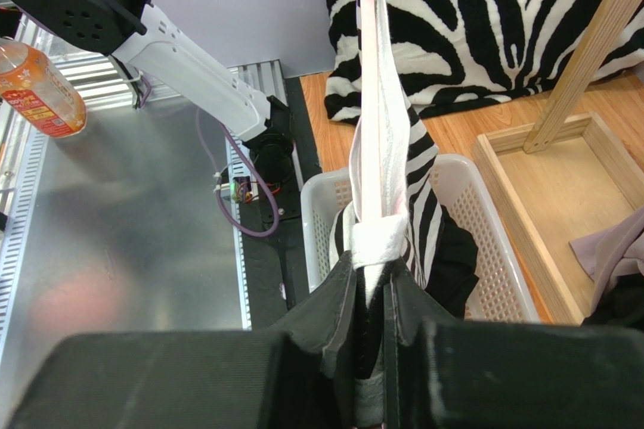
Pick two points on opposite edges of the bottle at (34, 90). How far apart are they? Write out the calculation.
Physical span: about 10.0 cm
Opposite edges: (17, 111), (54, 66)
Apparent span = sqrt((54 - 17)^2 + (111 - 66)^2) = 58 px
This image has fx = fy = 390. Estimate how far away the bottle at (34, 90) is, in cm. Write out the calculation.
Distance from the camera = focal length * physical span / apparent span = 390 * 10.0 / 58 = 67.2 cm
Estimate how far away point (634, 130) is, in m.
0.749
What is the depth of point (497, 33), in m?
0.672
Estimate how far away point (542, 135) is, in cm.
67.8
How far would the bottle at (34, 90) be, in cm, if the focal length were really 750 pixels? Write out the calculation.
Distance from the camera = focal length * physical span / apparent span = 750 * 10.0 / 58 = 129.3 cm
